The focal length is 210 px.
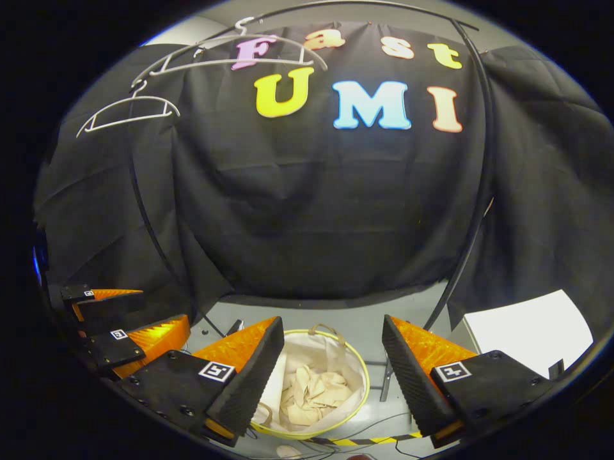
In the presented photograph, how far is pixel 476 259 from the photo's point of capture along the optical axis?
2.899ft

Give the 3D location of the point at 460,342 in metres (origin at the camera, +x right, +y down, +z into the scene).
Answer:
(0.357, 0.313, 0.318)

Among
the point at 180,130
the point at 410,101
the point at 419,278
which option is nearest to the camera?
the point at 410,101

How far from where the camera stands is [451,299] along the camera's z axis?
1057 mm

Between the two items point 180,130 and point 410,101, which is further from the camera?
point 180,130

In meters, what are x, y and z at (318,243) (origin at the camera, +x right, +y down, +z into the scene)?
(0.061, 0.081, 1.056)

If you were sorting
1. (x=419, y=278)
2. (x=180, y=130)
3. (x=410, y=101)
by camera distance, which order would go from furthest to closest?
(x=419, y=278) → (x=180, y=130) → (x=410, y=101)

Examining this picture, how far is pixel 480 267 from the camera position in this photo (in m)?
0.838

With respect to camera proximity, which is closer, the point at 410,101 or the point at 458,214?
the point at 410,101

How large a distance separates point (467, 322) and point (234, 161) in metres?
1.117

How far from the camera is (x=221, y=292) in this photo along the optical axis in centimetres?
133.7

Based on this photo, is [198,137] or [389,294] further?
[389,294]

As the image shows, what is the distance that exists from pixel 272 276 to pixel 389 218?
761mm

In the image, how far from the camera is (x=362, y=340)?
999 mm

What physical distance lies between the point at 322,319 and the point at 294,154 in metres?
1.108

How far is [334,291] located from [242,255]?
0.608 metres

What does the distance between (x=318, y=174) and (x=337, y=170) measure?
3.48 inches

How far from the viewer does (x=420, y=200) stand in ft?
2.912

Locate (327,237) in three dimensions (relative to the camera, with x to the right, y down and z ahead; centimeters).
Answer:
(10.2, 4.6, 103.6)

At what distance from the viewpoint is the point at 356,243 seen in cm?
103.7

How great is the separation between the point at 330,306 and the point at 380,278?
410 millimetres

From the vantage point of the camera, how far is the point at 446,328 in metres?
0.891

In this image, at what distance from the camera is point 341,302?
131.7 cm
